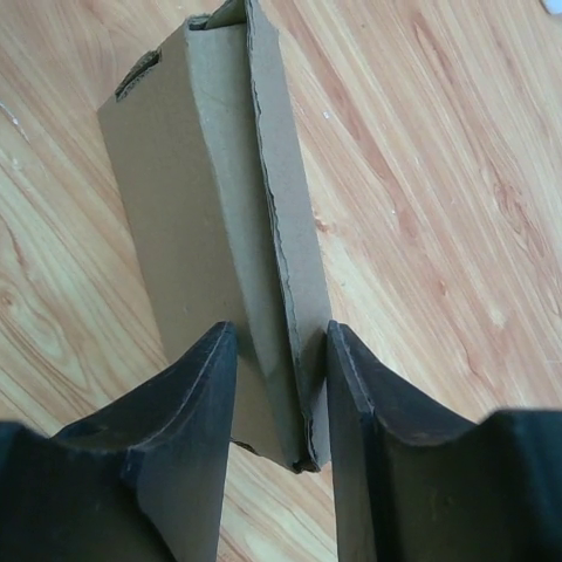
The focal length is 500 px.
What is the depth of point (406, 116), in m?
0.305
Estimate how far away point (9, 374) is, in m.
0.175
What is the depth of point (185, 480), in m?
0.080
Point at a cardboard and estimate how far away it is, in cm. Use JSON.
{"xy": [198, 129], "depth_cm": 13.6}
